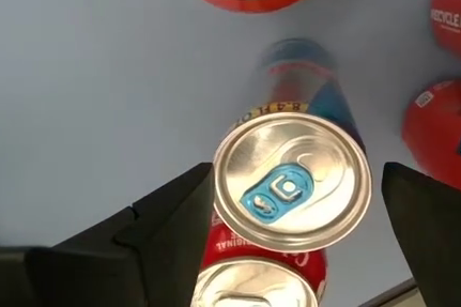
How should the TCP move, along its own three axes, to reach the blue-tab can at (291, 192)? 2 millimetres left, 5 millimetres down and 1 millimetre back in the hand's frame.
